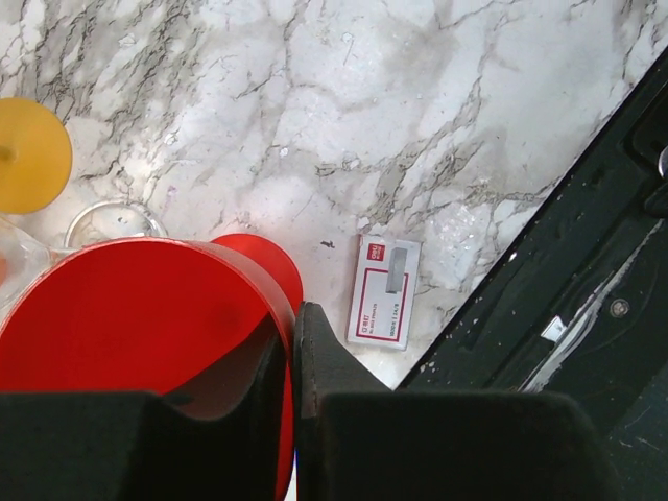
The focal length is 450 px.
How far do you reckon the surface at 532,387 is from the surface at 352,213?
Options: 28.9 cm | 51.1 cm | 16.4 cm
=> 16.4 cm
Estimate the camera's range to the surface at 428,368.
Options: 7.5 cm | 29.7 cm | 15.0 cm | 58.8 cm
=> 29.7 cm
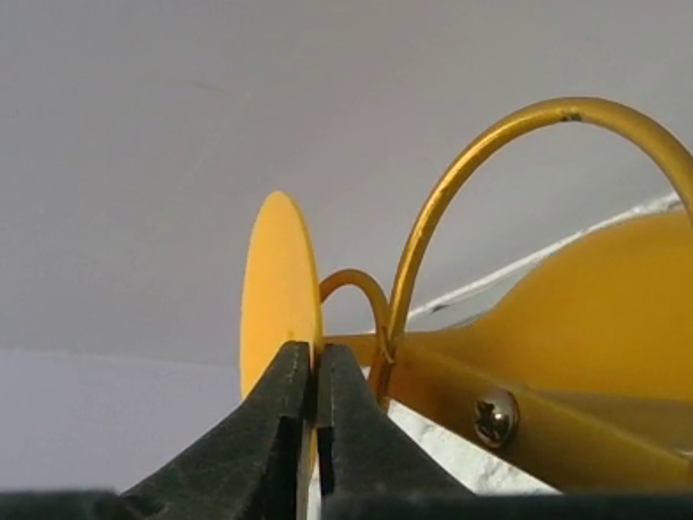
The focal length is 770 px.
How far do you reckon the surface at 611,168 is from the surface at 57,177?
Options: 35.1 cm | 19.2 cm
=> 35.1 cm
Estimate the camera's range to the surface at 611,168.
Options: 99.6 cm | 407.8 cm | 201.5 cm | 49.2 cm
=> 49.2 cm
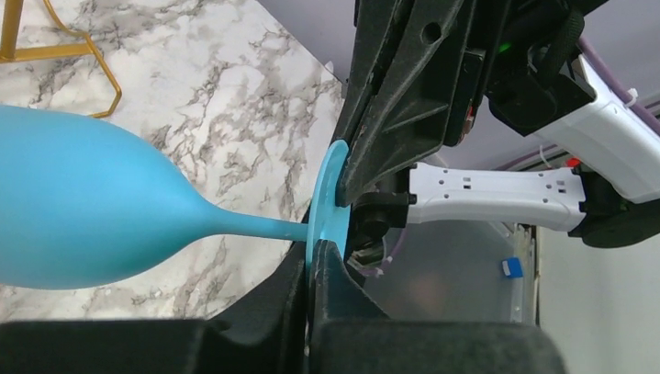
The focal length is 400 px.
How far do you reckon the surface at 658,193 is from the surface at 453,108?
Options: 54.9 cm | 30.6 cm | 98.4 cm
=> 30.6 cm
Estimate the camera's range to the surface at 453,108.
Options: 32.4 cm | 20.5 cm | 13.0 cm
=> 20.5 cm
